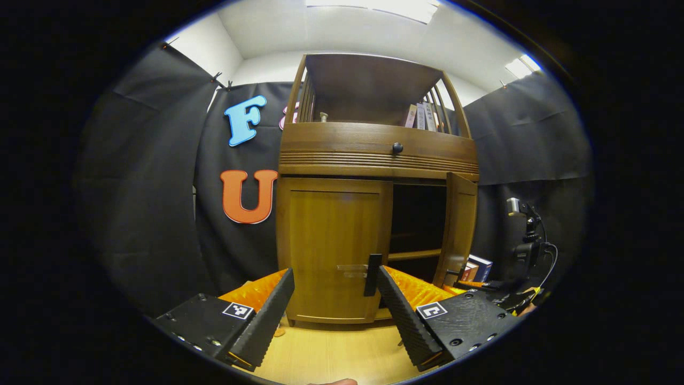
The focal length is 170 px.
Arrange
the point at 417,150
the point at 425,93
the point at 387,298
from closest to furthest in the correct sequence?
1. the point at 387,298
2. the point at 417,150
3. the point at 425,93

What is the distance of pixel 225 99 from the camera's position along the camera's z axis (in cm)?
68.1

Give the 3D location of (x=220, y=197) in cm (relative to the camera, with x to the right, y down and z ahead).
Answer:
(-57.0, 1.8, 67.6)

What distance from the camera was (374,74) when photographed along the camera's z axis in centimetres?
55.4

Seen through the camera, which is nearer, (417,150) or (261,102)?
(417,150)

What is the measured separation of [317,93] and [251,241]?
0.874 meters

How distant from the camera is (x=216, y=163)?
666 millimetres

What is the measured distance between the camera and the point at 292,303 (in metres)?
0.399

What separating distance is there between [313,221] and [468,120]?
136.2 cm

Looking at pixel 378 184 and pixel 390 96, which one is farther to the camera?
pixel 390 96

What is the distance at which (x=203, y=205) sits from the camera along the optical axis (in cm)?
63.3

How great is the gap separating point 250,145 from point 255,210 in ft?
1.186

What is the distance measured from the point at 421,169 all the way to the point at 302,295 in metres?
0.494

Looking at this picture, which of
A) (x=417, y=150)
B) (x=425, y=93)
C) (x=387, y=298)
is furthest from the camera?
(x=425, y=93)

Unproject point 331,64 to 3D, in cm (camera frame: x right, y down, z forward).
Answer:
(-3.5, -59.3, 50.3)

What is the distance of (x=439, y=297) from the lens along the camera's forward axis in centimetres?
7.7

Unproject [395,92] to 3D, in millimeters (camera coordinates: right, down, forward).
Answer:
(268, -558, 668)

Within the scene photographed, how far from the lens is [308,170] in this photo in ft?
1.192

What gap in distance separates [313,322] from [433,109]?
3.380 feet

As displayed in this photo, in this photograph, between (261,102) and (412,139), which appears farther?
(261,102)

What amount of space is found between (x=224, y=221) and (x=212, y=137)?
0.493 meters

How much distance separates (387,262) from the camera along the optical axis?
0.390 m

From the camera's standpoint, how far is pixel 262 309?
0.227 ft
